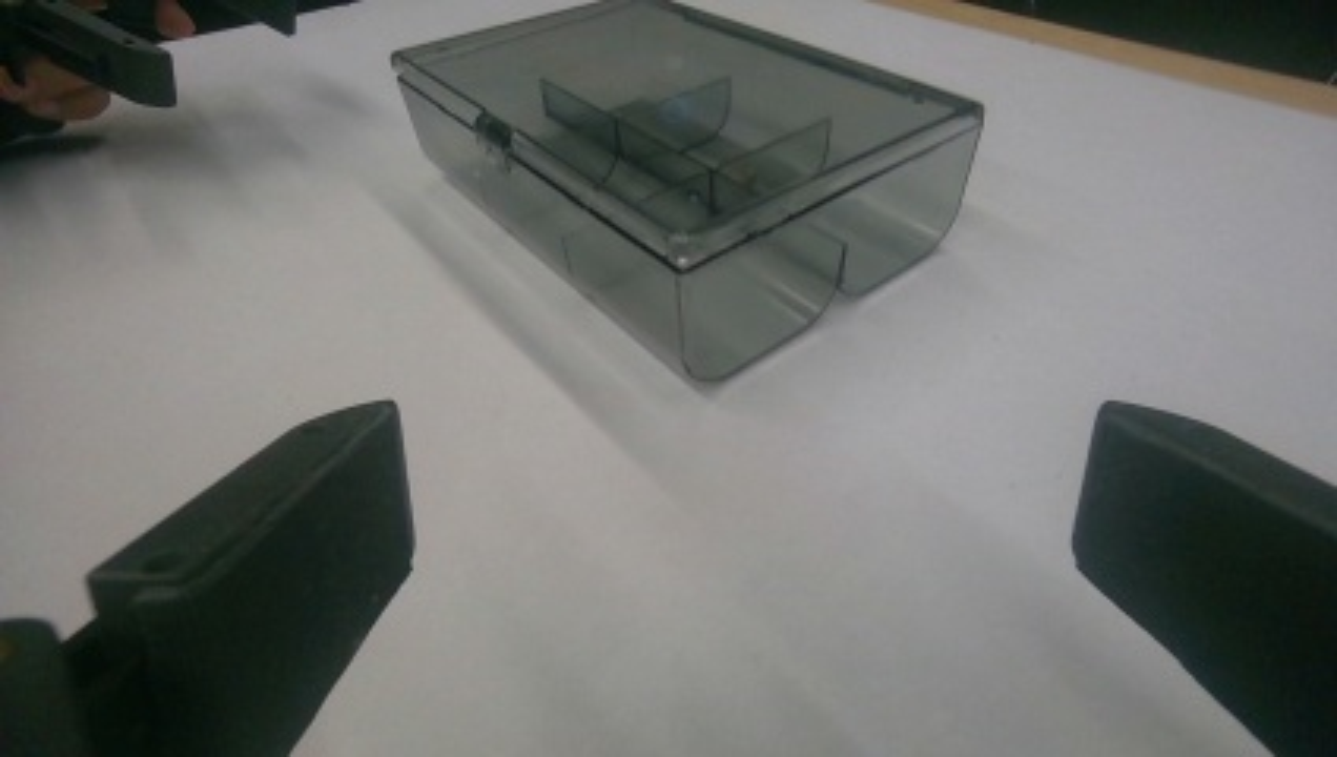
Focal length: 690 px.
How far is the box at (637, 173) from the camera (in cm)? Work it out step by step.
Real span ≈ 19.8 cm
Endpoints: (404, 96), (909, 264)
Apparent span = √((909 − 404)² + (264 − 96)²) = 532 px
Depth = focal length × real span / apparent span = 690 × 19.8 / 532 = 25.7 cm
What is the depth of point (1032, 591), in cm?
14.8
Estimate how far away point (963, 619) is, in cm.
14.4
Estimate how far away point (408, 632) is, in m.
0.149
